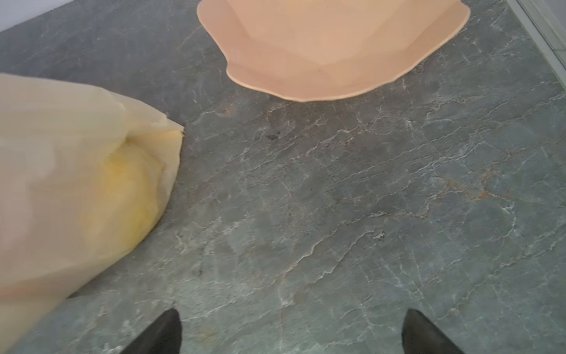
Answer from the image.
(1) Tell me how far into the scene pixel (x=163, y=39) sits, measured from the camera.
Solution: About 370mm.
(2) I'd like the distance from the camera to pixel (x=381, y=261).
Solution: About 215mm.
(3) At what distance from the camera does pixel (x=380, y=95) appear?
Solution: About 262mm.
(4) Is pixel (x=93, y=293) more than 700mm from where the picture was taken?
Solution: Nope.
(5) What distance is there between pixel (x=381, y=261) and pixel (x=163, y=39)?
Solution: About 381mm.
